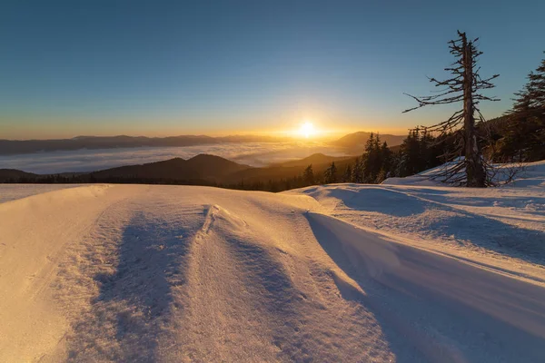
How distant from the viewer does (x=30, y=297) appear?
10.2 feet

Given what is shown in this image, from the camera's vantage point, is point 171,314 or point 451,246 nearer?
point 171,314

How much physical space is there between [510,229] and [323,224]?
10.6 feet

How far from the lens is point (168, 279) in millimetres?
3244

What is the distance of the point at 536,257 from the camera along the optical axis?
3.32 m

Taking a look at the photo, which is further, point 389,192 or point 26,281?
point 389,192

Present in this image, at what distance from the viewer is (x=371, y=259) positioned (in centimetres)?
389

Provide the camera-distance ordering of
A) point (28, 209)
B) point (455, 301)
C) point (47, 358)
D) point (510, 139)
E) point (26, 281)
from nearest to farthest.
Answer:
point (47, 358), point (455, 301), point (26, 281), point (28, 209), point (510, 139)

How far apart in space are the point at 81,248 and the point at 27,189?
5656 mm

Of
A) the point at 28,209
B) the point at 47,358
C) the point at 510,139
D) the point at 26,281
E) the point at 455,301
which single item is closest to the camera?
the point at 47,358

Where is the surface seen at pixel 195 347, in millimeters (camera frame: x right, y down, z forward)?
(-784, 1693, 2352)

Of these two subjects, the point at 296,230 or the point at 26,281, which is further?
the point at 296,230

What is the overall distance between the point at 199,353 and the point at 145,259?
2.04 m

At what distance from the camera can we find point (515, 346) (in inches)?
85.4

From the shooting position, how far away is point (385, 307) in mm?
2938

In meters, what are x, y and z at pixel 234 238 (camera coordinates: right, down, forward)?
(-0.72, 1.08, 4.39)

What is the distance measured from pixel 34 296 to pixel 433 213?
22.8ft

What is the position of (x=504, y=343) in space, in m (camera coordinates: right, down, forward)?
(2.24, 1.56, 2.22)

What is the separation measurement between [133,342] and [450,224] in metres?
5.31

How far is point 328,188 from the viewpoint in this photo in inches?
375

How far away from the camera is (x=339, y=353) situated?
7.67ft

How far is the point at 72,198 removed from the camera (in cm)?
649

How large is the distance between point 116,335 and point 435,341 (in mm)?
3405
